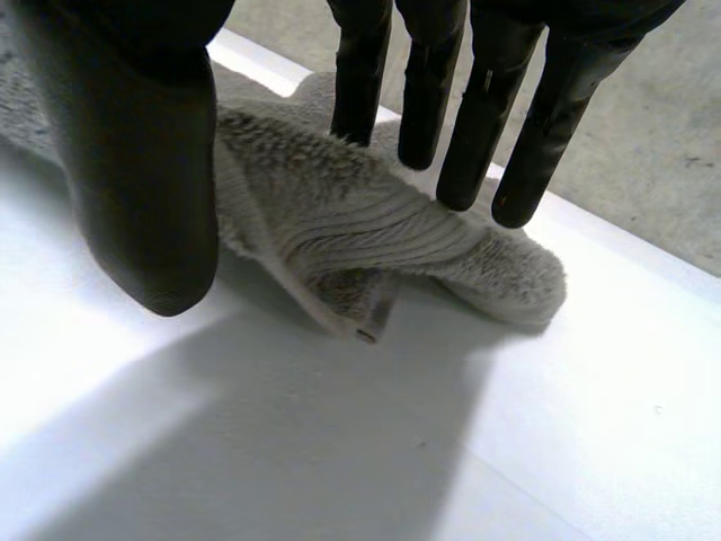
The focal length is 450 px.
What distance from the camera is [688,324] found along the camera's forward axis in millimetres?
431

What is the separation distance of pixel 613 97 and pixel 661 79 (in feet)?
0.167

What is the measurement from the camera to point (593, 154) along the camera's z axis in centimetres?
57.5

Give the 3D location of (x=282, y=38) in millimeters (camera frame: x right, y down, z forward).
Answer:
(-123, -377, 731)

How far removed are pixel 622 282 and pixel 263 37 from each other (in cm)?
65.9

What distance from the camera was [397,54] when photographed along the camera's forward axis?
2.142 feet

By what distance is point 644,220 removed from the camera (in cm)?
56.9

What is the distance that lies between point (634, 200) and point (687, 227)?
0.069 metres

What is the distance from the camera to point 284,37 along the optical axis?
729 mm

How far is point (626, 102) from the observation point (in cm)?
54.2

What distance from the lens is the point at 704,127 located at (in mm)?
515

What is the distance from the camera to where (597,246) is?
510mm

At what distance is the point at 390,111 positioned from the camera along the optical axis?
2.221 ft

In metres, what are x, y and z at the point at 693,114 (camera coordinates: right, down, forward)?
(0.395, -0.179, 0.515)

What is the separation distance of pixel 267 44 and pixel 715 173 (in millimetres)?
673

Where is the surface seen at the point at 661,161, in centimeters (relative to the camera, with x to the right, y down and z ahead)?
(37.7, -13.0, 54.3)

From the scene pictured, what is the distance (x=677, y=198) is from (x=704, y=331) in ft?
0.650

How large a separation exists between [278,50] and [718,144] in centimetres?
63.6
